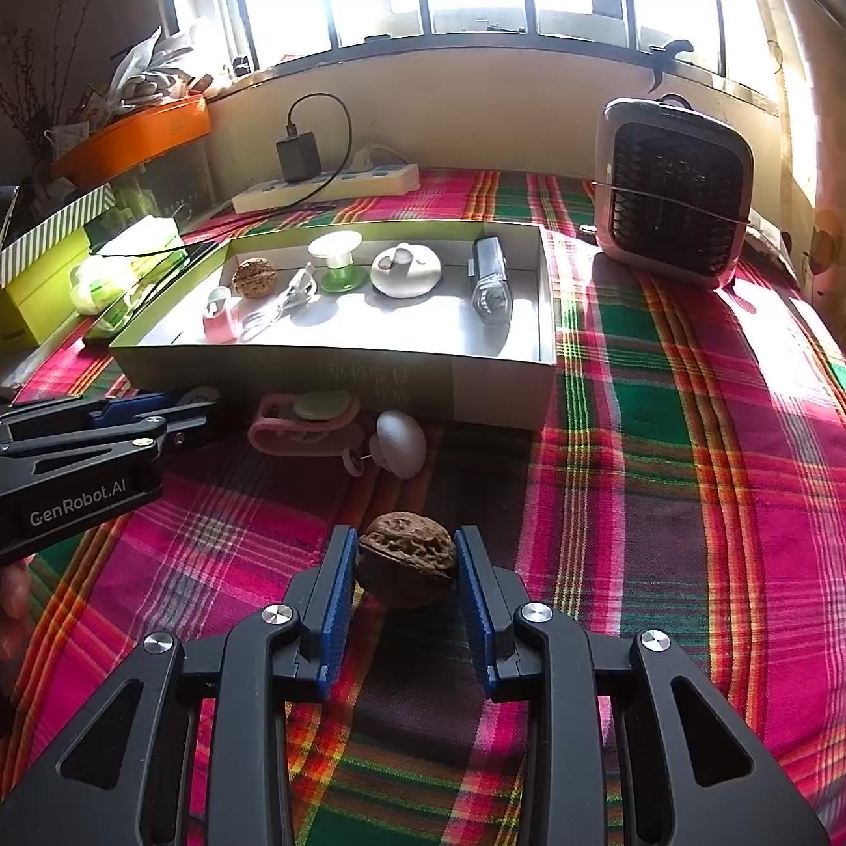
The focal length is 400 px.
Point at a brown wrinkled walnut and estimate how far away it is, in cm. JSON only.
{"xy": [405, 562], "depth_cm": 10.6}
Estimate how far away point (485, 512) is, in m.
0.140
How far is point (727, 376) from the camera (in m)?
0.167
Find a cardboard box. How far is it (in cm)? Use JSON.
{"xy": [423, 356], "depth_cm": 14.2}
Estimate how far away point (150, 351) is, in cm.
18.1
